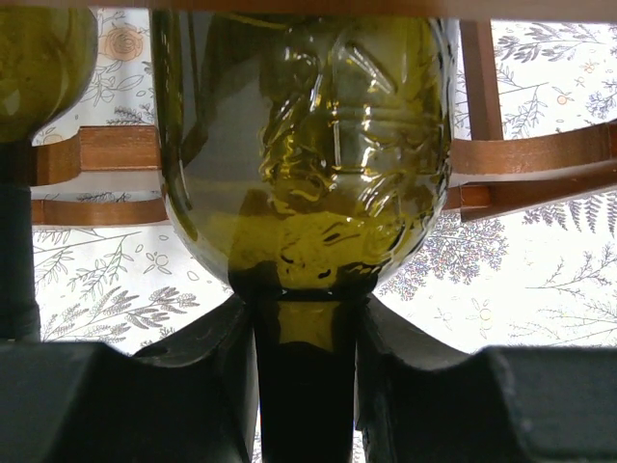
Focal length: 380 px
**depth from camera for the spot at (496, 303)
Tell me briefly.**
About 29.3 centimetres.

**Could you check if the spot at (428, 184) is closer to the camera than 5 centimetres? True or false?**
false

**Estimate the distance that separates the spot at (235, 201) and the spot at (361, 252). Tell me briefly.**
3.0 centimetres

